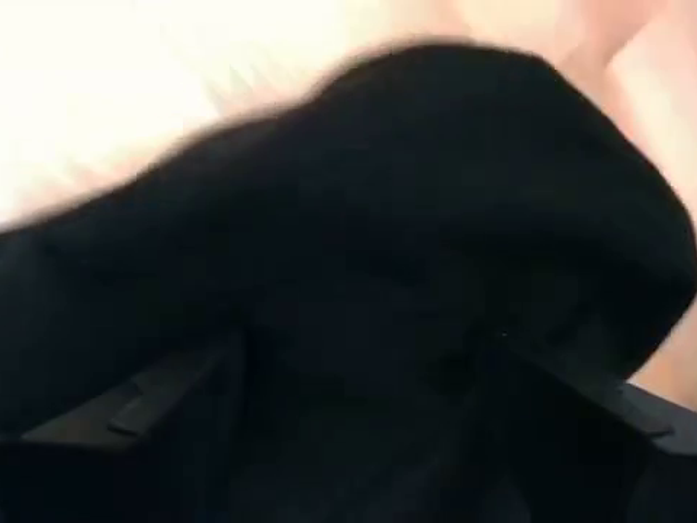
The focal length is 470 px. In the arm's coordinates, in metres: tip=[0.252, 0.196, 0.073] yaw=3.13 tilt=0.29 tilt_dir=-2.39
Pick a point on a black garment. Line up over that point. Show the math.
Black garment: pixel (430, 220)
Spot straight below the gripper: (330, 300)
Error right in the image ≈ 0.032 m
Error up in the image ≈ 0.025 m
Image right, in the arm's axes = (cos(yaw), sin(yaw)) = (cos(3.13), sin(3.13)) = (-1.000, 0.012)
Image up, in the arm's axes = (-sin(yaw), cos(yaw)) = (-0.012, -1.000)
Move = error right * image right + error up * image up = 0.032 * (-1.000, 0.012) + 0.025 * (-0.012, -1.000) = (-0.032, -0.025) m
Target = tip + move = (0.252, 0.196) + (-0.032, -0.025) = (0.220, 0.171) m
Distance to move = sqrt((-0.032)^2 + (-0.025)^2) = 0.041 m
Lined up before the move (within 0.02 m)? 0.041 >= 0.02, so no
